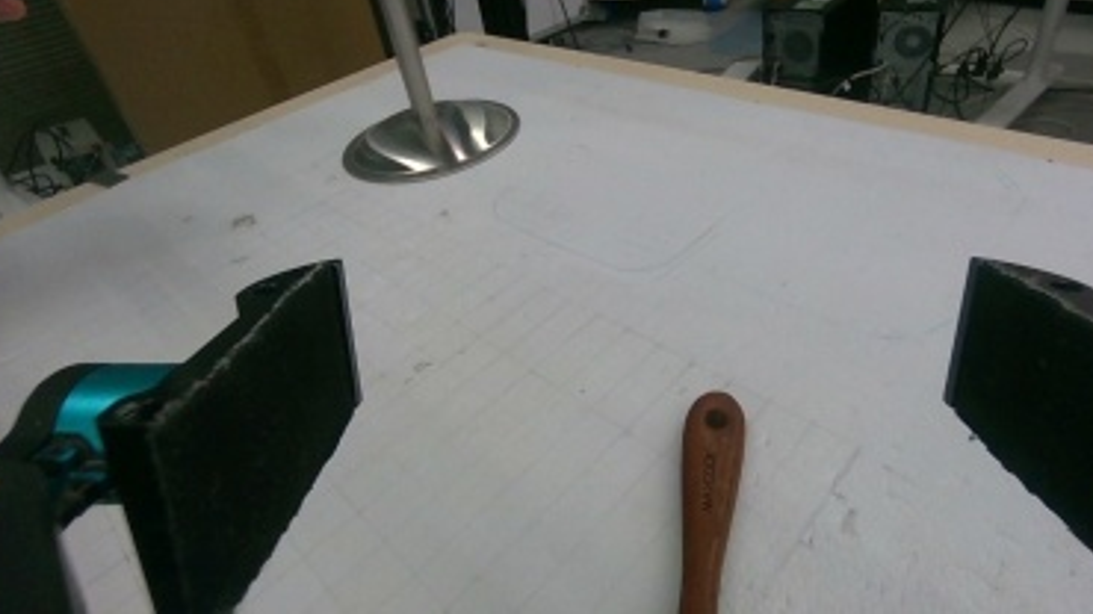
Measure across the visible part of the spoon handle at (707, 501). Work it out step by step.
Real span ≈ 1.7 cm
Edge pixels: (682, 501), (732, 502)
Apparent span = √((732 - 682)² + (502 - 501)²) = 50 px
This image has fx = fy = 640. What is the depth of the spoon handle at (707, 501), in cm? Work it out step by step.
Depth = focal length × real span / apparent span = 640 × 1.7 / 50 = 21.8 cm
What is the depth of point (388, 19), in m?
0.47
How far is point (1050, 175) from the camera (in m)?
0.37
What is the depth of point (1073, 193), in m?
0.36
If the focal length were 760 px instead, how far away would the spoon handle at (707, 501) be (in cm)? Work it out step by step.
Depth = focal length × real span / apparent span = 760 × 1.7 / 50 = 25.8 cm
